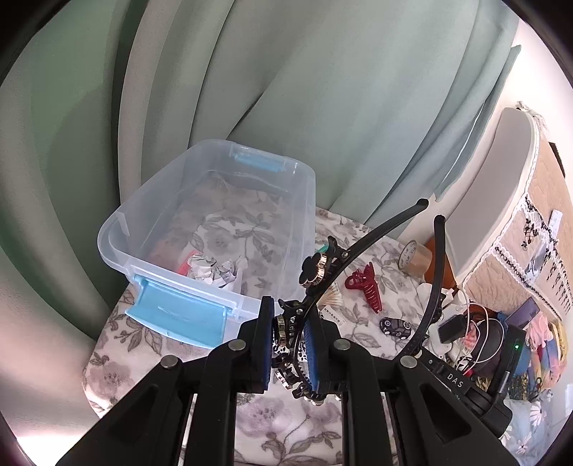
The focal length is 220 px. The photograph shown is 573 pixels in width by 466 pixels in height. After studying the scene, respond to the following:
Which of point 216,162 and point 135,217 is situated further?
point 216,162

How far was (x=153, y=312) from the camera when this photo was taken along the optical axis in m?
0.160

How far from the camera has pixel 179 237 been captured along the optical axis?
15.23 inches

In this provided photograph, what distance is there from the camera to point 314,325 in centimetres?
9.4

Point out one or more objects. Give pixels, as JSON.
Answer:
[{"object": "clear plastic container", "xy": [121, 233]}, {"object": "black headband", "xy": [361, 247]}]

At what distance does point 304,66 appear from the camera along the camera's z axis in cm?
29.8

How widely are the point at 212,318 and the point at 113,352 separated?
195mm

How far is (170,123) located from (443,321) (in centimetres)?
66.2

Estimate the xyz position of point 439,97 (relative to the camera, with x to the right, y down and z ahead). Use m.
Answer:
(0.313, -0.303, 0.286)

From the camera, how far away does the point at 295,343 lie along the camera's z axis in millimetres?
103

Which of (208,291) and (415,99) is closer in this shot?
(208,291)

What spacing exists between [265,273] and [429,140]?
1.509ft

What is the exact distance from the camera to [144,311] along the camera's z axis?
0.156m

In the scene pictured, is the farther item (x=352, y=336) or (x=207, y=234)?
(x=207, y=234)

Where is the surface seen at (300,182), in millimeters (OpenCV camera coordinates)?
(25, -110, 371)

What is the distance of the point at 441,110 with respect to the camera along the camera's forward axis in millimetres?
324

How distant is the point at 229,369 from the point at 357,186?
0.505 m

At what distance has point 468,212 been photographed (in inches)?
16.47
